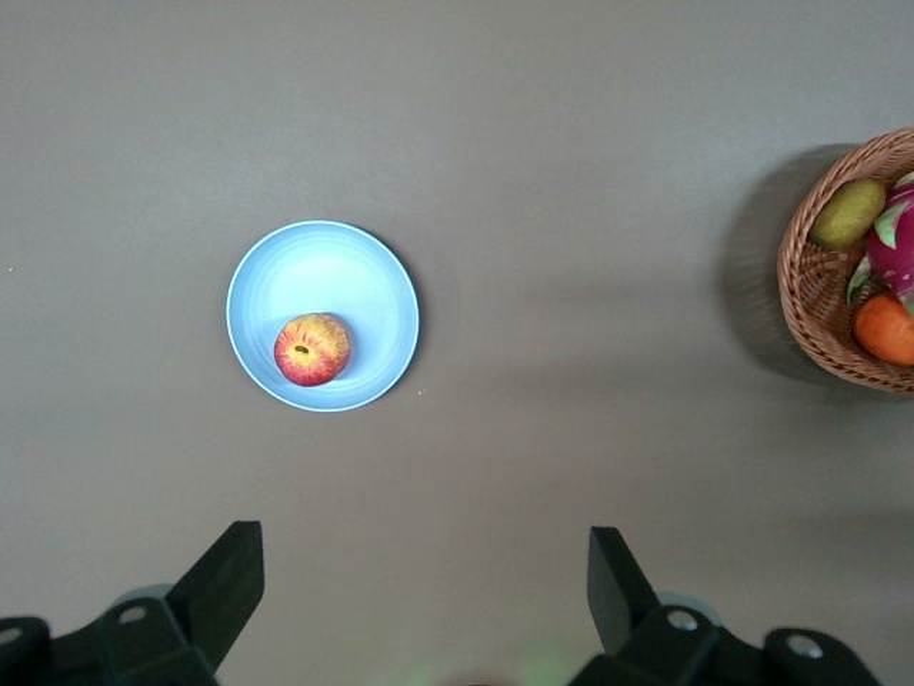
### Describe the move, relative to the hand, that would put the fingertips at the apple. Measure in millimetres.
left 136 mm, up 34 mm, forward 378 mm

